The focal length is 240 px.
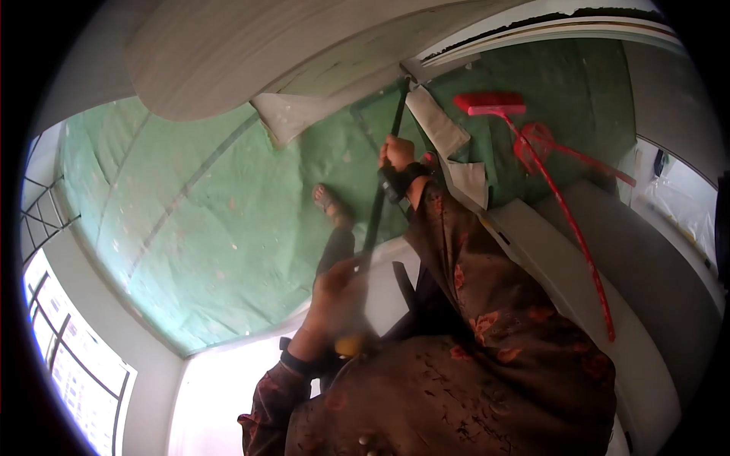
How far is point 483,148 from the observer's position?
939 millimetres

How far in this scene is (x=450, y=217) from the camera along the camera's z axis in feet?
1.113

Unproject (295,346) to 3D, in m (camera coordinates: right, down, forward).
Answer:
(-0.111, 0.158, 0.279)

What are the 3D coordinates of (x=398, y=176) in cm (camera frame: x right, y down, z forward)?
(4.0, -10.2, 42.6)

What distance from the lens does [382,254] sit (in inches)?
40.71

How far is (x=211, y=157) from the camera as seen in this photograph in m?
0.824

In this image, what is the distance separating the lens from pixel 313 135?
0.845 meters

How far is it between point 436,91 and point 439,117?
113 millimetres

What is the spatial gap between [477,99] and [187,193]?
141.5 cm

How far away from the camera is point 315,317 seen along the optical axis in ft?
0.965

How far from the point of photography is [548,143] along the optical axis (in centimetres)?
93.1

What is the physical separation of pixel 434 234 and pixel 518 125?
3.019 ft

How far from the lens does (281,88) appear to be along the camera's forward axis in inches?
9.28

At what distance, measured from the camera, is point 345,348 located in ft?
1.005

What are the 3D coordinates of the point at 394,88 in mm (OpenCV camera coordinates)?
(66, -545, 769)

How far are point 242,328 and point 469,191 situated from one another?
1831mm
